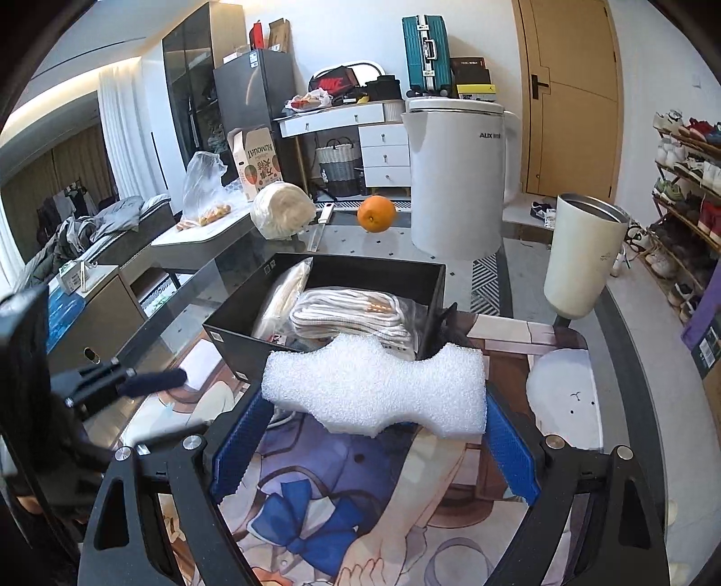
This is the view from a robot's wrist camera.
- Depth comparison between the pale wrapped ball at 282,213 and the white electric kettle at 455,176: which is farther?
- That would be the pale wrapped ball.
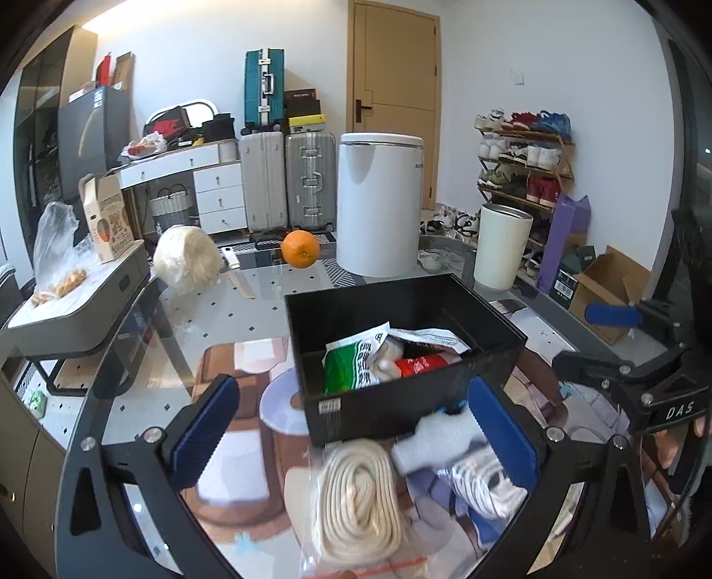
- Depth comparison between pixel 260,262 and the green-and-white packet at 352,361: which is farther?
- That would be pixel 260,262.
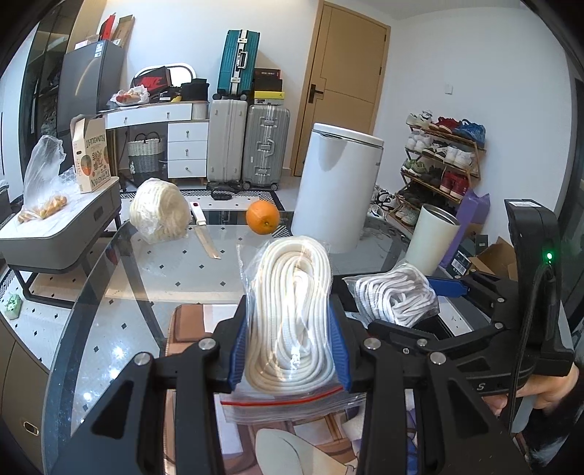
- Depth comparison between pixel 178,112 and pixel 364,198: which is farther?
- That would be pixel 178,112.
